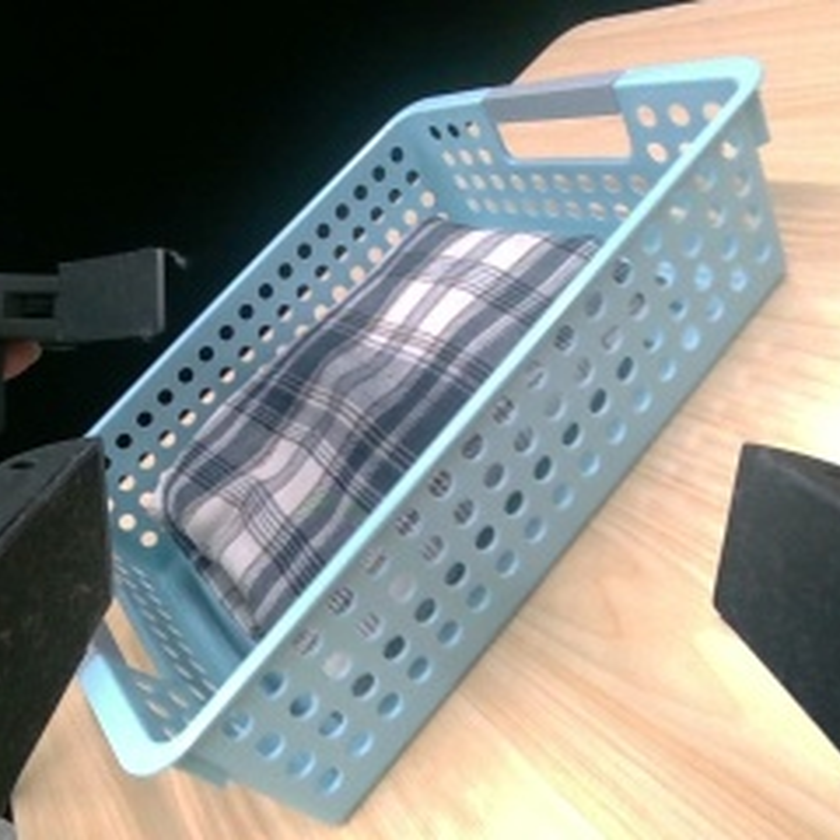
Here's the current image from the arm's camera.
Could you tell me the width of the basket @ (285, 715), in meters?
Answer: Best guess: 0.299 meters.
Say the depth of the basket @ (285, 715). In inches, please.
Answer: About 8.7 inches from the camera.
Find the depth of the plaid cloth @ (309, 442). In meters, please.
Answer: It's about 0.311 meters away.
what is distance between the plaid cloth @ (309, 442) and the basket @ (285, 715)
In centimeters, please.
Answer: The distance is about 11.9 centimeters.
